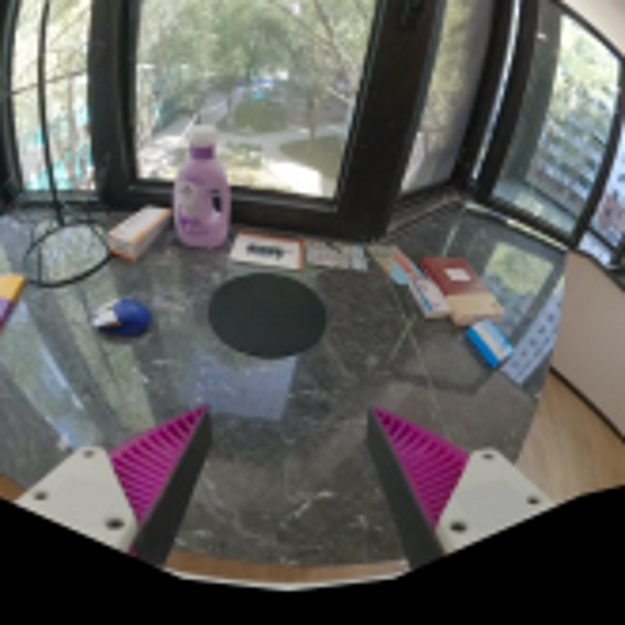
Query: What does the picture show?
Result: A gripper with two magenta-ribbed fingers faces a dark marbled counter by a window, with a purple bottle, a round black mat and several small items on it.
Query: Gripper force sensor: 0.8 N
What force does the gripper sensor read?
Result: The gripper force sensor reads 0.8 N.
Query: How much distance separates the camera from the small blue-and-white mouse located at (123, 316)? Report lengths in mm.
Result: It's 490 millimetres away.
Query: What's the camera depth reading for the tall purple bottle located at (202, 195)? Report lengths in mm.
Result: Maybe 626 millimetres.
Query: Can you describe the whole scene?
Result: A dark, glossy marbled surface sits beside dark-framed windows that look out on trees and buildings. On it are a purple bottle with a white cap, a blue-and-white mouse-shaped object, a round black mat, a black cable and several small boxes or booklets. Two gripper fingers with magenta ribs reach in from the bottom.
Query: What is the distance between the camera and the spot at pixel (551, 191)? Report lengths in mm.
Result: Roughly 1134 millimetres.
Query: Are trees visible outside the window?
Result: Yes, trees can be seen through the window.
